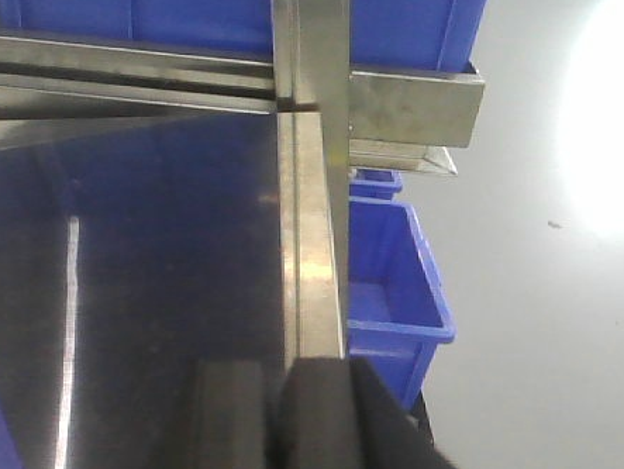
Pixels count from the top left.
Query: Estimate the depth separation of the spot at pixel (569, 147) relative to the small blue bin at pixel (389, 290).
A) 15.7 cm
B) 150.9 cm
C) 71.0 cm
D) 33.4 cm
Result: C) 71.0 cm
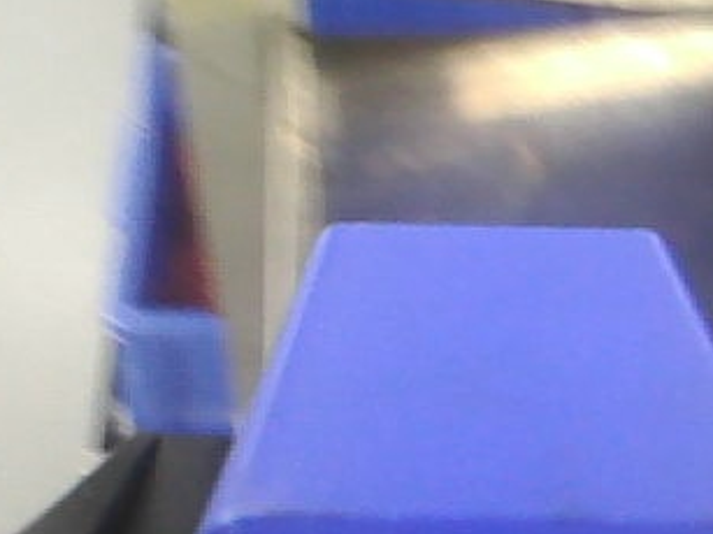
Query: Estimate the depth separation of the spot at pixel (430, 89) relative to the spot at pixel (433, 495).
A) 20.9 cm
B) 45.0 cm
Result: B) 45.0 cm
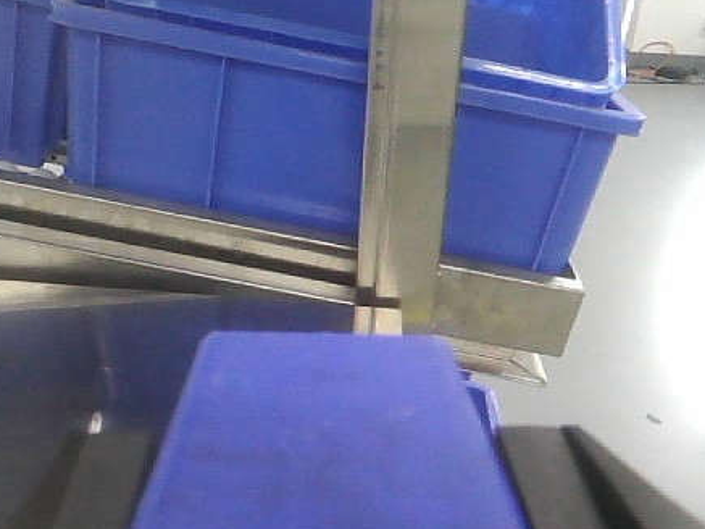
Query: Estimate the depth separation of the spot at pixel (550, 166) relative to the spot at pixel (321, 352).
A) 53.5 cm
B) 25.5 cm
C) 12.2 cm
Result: A) 53.5 cm
